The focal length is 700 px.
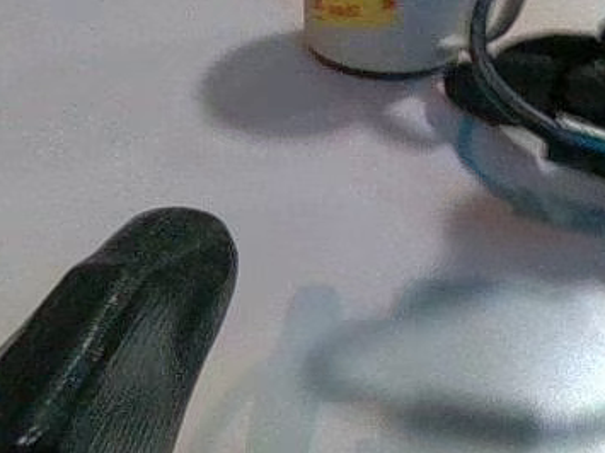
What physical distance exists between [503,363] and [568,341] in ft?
0.07

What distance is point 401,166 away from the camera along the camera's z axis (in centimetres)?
26.5

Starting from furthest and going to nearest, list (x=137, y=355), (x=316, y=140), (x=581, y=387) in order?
(x=316, y=140) → (x=581, y=387) → (x=137, y=355)

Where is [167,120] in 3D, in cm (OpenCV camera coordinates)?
(-5.6, -4.5, 29.8)

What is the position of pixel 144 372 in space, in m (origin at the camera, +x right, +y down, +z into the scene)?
(-0.016, 0.015, 0.076)

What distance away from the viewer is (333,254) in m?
0.23

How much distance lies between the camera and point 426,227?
241 mm

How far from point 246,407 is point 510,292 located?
0.09 metres

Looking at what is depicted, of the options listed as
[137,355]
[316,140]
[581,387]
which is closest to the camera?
[137,355]

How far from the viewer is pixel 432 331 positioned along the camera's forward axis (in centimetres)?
20.8

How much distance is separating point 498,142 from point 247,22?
0.506 feet

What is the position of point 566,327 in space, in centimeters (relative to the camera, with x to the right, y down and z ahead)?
(7.9, 3.1, 20.3)

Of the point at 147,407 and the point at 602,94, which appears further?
the point at 602,94

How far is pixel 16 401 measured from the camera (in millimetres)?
64

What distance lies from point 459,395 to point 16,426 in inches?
5.87

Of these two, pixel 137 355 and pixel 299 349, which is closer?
pixel 137 355

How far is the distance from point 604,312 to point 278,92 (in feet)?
0.55

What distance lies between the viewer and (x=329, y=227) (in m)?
0.24

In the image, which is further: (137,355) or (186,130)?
(186,130)

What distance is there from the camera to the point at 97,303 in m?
0.07

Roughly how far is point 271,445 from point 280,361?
25 millimetres

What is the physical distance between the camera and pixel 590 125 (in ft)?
0.81

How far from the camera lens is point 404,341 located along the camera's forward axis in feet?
0.68
